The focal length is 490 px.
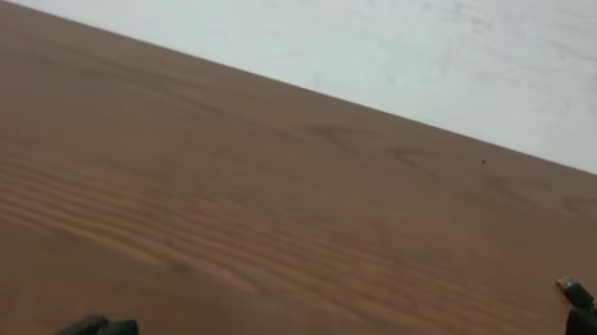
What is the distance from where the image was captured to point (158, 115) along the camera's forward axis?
0.490 meters

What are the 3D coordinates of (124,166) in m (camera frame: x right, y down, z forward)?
(-0.141, -0.001, 0.412)

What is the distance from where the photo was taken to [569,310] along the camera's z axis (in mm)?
366

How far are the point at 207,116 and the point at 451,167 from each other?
268mm

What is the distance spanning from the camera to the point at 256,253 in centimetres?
35.4

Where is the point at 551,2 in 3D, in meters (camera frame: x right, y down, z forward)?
(0.279, -0.183, 0.504)

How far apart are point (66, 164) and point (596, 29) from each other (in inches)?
21.53

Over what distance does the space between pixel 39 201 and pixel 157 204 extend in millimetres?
77

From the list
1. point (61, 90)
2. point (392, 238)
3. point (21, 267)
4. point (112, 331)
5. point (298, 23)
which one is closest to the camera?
point (112, 331)

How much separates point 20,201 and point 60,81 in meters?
0.194

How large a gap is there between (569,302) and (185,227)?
0.311m

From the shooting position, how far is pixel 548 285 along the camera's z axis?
1.274 feet

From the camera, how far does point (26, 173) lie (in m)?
0.379

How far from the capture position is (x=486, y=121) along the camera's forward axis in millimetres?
582

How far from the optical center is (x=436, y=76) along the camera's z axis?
0.568 meters

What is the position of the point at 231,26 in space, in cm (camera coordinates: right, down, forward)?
(-7.9, -17.0, 59.1)

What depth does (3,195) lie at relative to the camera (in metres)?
0.355

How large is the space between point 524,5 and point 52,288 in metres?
0.513

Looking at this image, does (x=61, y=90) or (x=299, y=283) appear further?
(x=61, y=90)

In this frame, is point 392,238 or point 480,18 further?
point 480,18

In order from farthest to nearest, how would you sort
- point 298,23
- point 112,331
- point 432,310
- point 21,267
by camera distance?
1. point 298,23
2. point 432,310
3. point 21,267
4. point 112,331

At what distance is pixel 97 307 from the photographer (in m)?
0.292
